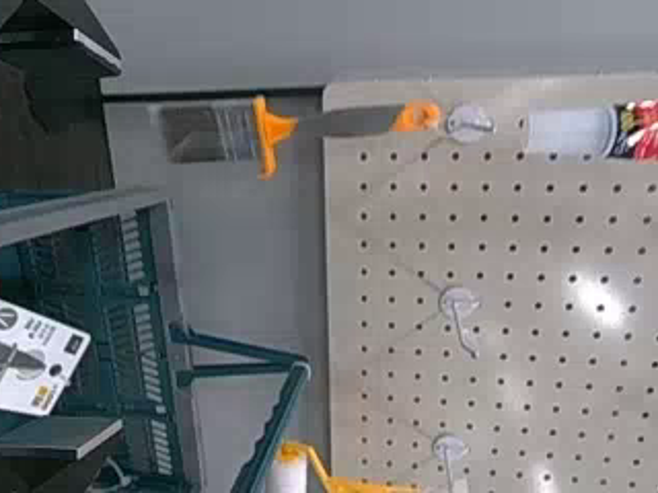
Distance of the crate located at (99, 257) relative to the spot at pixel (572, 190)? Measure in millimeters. 426 mm
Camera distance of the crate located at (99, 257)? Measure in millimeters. 388 mm
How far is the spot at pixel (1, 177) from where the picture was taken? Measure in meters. 0.401 m
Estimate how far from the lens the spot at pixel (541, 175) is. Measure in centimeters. 40.5 cm
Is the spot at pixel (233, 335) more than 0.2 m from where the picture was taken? yes
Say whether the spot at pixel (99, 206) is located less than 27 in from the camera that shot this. yes
